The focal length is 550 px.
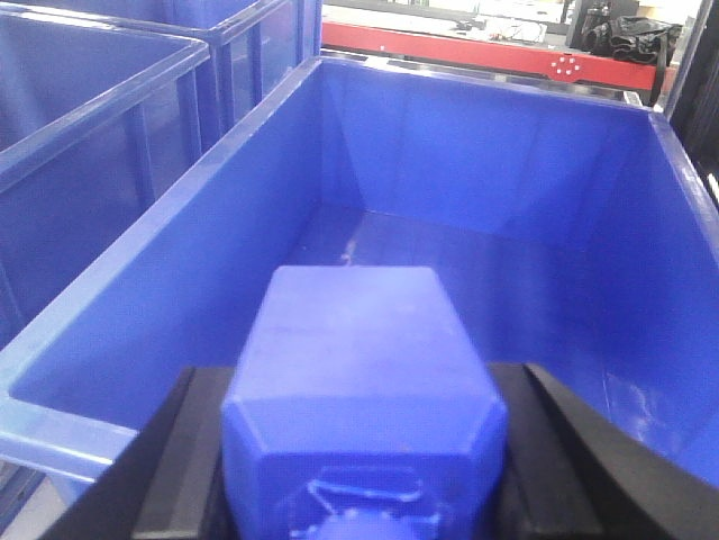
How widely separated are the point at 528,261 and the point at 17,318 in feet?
1.53

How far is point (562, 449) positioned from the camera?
0.08 m

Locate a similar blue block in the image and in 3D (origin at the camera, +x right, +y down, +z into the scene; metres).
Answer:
(354,350), at (-0.001, 0.016, 0.087)

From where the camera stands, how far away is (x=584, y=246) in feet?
1.96

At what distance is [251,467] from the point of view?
6.8cm

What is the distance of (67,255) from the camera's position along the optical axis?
453mm

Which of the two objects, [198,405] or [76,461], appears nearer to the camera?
[198,405]

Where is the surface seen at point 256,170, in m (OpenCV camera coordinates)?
(-0.083, -0.063, 0.440)

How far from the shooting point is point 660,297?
0.41 meters

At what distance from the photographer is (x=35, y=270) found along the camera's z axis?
0.42m

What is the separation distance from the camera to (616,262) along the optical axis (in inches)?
19.96

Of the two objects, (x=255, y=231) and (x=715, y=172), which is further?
(x=715, y=172)

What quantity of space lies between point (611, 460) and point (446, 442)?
2.3 cm

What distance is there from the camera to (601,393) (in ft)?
1.50

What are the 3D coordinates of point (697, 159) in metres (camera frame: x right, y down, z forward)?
(0.447, -0.120, 0.741)

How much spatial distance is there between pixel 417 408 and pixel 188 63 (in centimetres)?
56.0

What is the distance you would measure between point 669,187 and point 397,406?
0.43m
